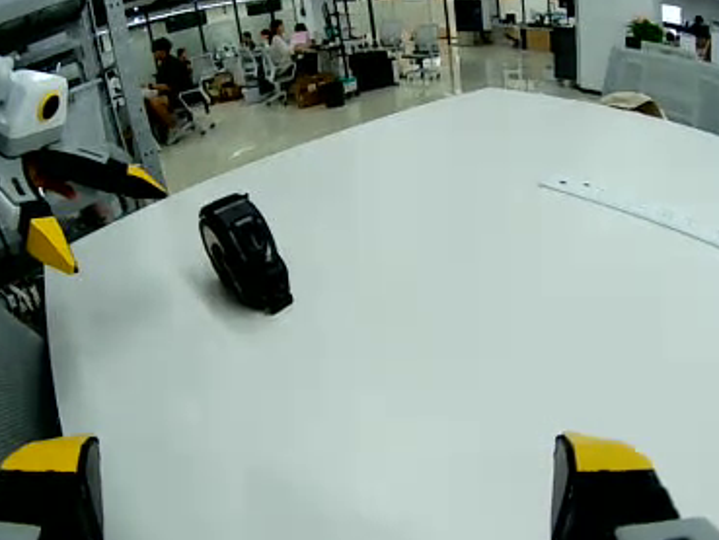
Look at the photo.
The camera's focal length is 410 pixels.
camera range to the point at (651, 326) - 268 millimetres
real distance the point at (651, 326) to the point at (273, 209) - 445 millimetres
distance camera to the point at (273, 209) - 520 millimetres
the point at (511, 219) camera depth - 431 millimetres
closer to viewer the point at (285, 100) vs the point at (199, 172) - the point at (199, 172)
the point at (137, 234) z distance from camera - 512 millimetres
